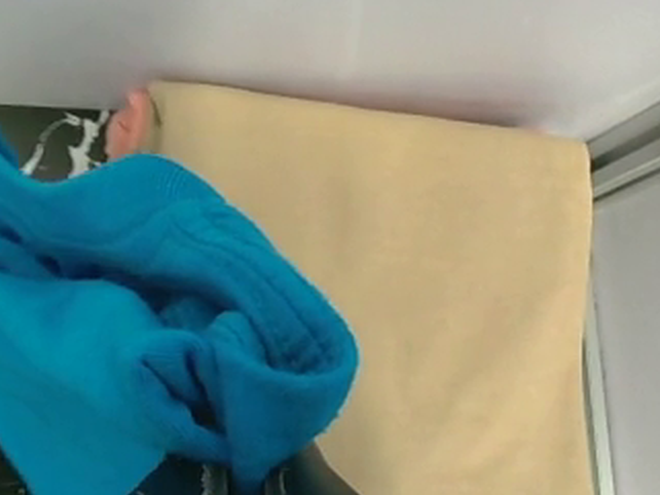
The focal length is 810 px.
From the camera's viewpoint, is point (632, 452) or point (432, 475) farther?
point (632, 452)

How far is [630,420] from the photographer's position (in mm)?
490

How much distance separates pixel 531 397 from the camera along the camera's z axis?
390 mm

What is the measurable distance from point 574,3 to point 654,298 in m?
0.21

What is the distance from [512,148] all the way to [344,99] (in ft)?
0.28

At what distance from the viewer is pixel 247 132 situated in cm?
37.2

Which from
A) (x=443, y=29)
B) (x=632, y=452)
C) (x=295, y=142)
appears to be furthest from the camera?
(x=632, y=452)

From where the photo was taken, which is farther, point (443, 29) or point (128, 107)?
point (128, 107)

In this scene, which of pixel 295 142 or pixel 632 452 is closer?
pixel 295 142

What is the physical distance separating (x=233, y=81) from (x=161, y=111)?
0.128ft

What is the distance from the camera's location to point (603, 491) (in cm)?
49.0

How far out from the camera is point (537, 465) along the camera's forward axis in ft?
1.26

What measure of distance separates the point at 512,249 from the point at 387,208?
0.216 feet

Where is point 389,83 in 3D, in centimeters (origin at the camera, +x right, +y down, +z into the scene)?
(2.8, -7.8, 39.6)

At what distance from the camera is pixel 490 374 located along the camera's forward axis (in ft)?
1.26

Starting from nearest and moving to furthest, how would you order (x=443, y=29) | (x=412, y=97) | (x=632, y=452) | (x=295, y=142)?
1. (x=443, y=29)
2. (x=295, y=142)
3. (x=412, y=97)
4. (x=632, y=452)

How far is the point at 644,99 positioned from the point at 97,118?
0.28m

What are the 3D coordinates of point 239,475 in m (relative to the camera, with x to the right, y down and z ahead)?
(-0.012, 0.030, 0.102)

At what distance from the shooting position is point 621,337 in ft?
1.64

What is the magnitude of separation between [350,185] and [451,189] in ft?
0.17

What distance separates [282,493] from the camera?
0.10 m

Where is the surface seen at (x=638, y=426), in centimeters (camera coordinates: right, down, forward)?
(18.1, 10.6, 48.3)

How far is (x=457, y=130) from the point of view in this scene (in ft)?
1.33
